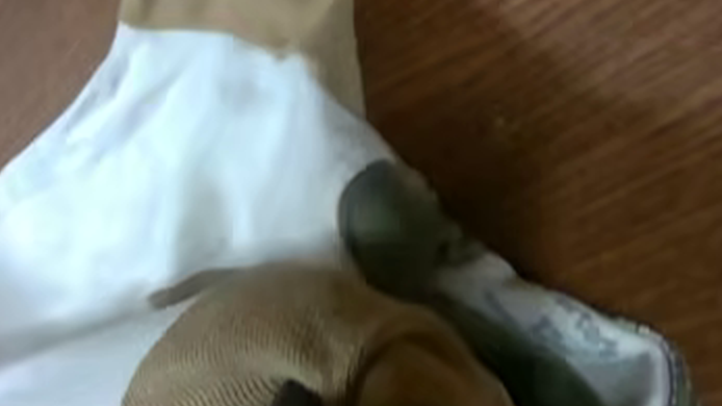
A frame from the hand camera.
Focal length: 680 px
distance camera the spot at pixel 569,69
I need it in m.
0.123
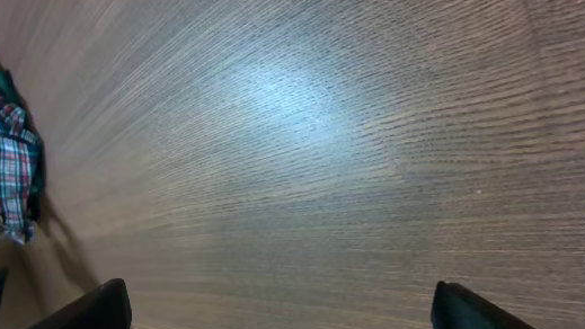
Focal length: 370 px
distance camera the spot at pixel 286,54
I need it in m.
0.231
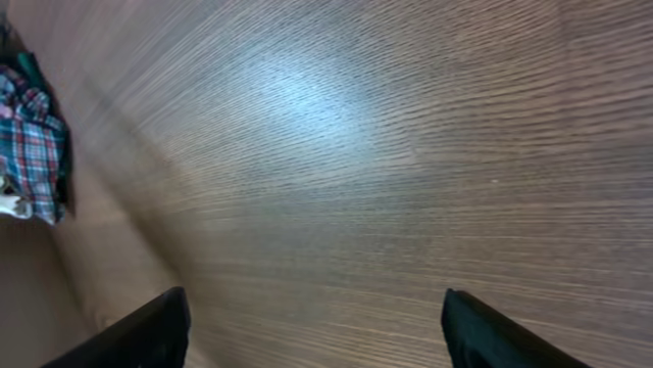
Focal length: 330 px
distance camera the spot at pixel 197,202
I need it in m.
0.355
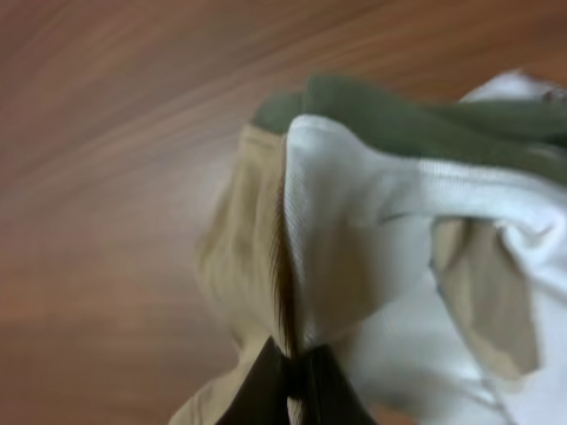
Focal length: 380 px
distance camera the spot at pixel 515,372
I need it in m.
0.154
